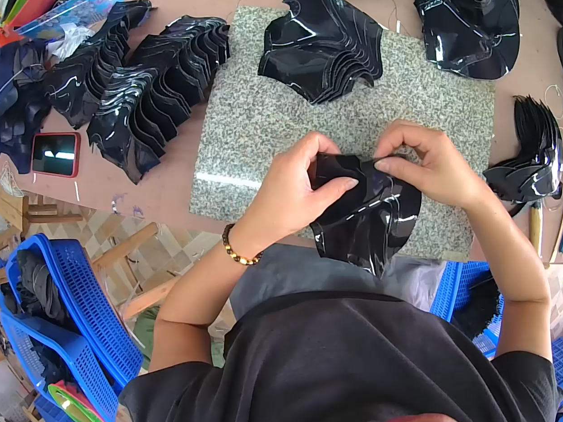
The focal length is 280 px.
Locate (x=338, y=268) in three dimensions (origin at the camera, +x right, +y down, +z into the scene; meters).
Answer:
(0.077, 0.079, 0.368)

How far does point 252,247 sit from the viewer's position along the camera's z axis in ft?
0.93

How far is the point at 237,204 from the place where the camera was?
0.35 m

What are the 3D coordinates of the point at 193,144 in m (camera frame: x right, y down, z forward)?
(-0.124, -0.091, 0.366)

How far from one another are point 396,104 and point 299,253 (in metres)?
0.25

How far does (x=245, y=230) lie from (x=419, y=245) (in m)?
0.23

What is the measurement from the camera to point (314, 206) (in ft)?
0.89

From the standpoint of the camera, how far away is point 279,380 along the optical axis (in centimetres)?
20.1

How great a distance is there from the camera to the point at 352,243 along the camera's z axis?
32.2 centimetres

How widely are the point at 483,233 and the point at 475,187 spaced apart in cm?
6.9

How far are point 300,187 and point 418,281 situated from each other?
10.39 inches

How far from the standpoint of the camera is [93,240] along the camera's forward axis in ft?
3.63

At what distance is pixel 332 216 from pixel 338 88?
6.06 inches

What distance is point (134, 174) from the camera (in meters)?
0.36

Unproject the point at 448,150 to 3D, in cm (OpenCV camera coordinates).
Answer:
(15.8, -5.6, 22.4)

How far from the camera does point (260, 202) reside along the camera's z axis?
0.899 feet

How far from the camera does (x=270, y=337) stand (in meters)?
0.23
